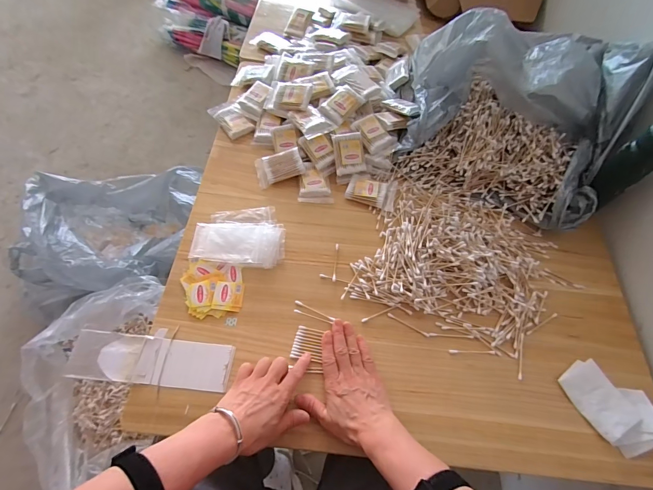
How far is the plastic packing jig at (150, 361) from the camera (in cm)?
45.4
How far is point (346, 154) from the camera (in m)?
0.594
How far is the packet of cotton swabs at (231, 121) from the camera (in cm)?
65.9
